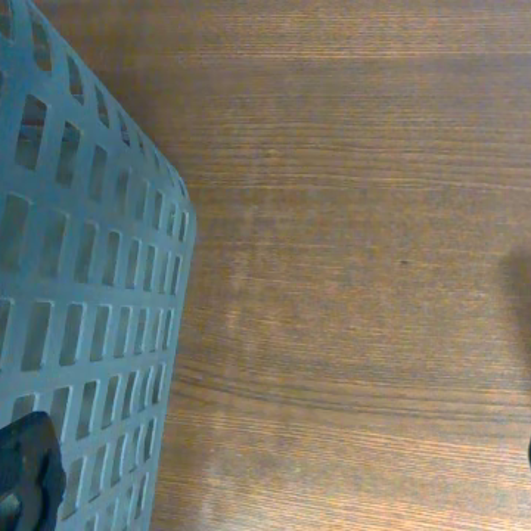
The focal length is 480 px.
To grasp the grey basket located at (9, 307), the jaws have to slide left.
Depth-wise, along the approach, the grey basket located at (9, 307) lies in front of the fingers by 7.5cm.
